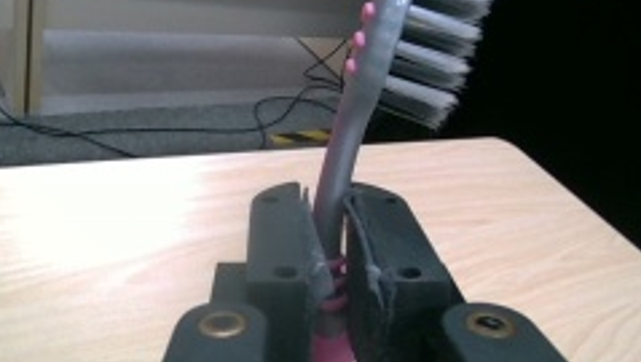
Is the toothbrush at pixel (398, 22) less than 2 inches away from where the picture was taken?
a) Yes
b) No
b
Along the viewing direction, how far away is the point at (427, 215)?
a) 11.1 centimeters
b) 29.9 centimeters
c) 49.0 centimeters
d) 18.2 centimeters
c
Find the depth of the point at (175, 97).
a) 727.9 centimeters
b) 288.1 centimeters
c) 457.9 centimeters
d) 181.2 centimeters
d
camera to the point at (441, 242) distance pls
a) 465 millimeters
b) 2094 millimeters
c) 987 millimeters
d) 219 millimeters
a
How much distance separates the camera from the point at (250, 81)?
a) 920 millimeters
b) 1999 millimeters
b
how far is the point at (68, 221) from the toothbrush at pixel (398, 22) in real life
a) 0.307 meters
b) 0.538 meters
a
